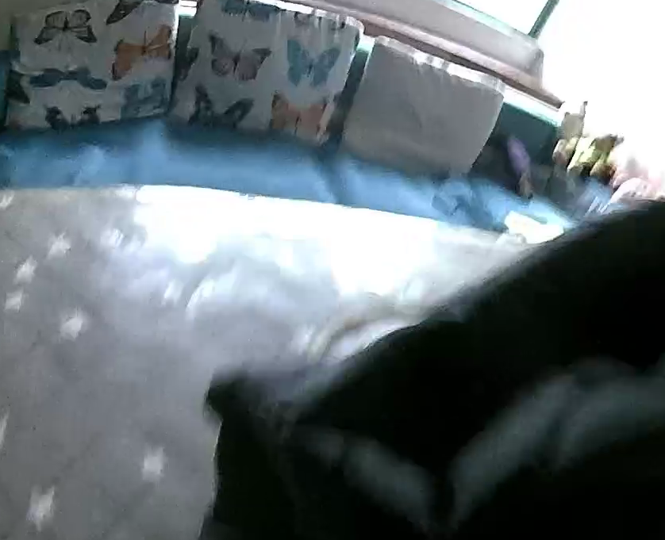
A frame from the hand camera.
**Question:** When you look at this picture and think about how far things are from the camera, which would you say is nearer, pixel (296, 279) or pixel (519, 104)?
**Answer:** Pixel (296, 279)

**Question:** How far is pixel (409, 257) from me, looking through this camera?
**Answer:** 0.68 metres

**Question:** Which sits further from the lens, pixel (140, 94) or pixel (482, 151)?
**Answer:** Pixel (482, 151)

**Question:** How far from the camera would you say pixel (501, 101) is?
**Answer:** 2.26 metres

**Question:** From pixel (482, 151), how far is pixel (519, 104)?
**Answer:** 0.37 metres

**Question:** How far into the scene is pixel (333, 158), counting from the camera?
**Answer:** 2.06 metres

